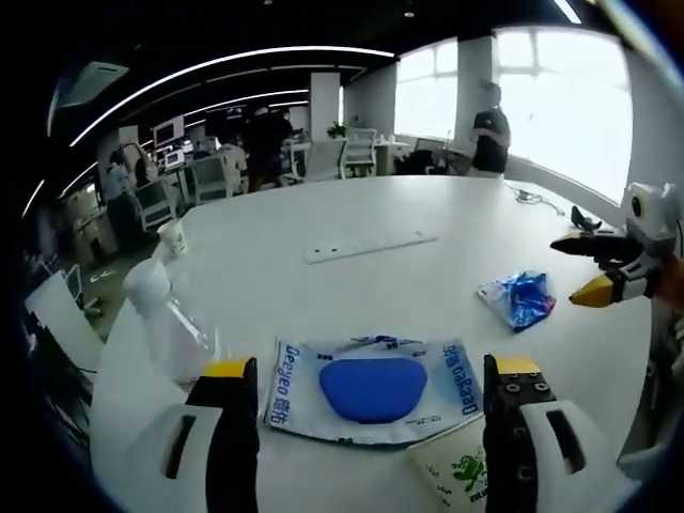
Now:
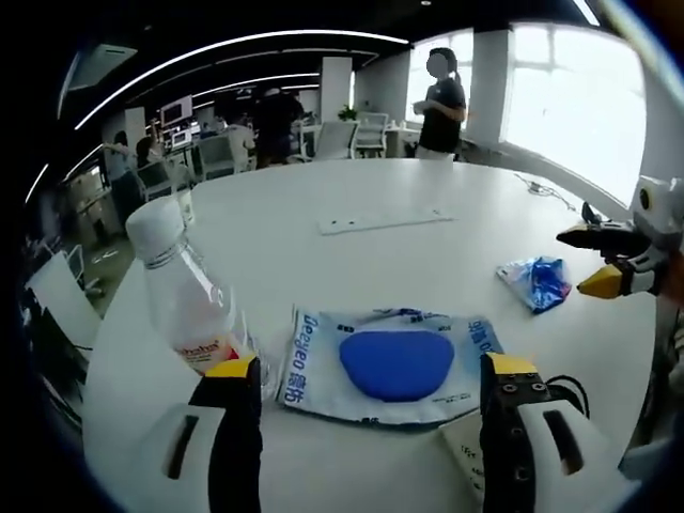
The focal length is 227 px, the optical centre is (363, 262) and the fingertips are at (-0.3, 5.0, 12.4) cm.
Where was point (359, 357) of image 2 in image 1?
[338, 383]
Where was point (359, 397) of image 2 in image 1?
[337, 419]
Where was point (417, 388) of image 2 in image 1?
[391, 411]
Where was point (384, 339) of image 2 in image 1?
[361, 366]
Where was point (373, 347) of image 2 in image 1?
[351, 374]
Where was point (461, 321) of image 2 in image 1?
[435, 346]
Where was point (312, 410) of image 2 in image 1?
[295, 431]
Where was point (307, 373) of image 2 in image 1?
[290, 398]
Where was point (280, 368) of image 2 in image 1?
[266, 393]
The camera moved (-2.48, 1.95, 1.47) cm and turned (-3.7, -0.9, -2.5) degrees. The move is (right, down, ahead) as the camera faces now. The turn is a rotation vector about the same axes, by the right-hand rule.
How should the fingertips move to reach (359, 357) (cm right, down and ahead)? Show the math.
Same point in image 1: (338, 383)
Lens distortion: too large to triangulate
Depth by eye ≈ 19.6 cm
Right of the camera ≈ -0.4 cm
Down from the camera ≈ 8.8 cm
From the fingertips = (right, down, depth) - fingertips = (-0.4, 8.8, 19.6) - (-0.3, 5.0, 12.4) = (-0.1, 3.8, 7.2) cm
Would closing now pinch that exact spot? no
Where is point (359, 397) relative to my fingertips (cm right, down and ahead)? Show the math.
Same point in image 1: (337, 419)
Lens distortion: too large to triangulate
Depth by eye ≈ 16.9 cm
Right of the camera ≈ -0.3 cm
Down from the camera ≈ 11.5 cm
From the fingertips = (right, down, depth) - fingertips = (-0.3, 11.5, 16.9) - (-0.3, 5.0, 12.4) = (0.0, 6.5, 4.5) cm
Would closing now pinch that exact spot? no
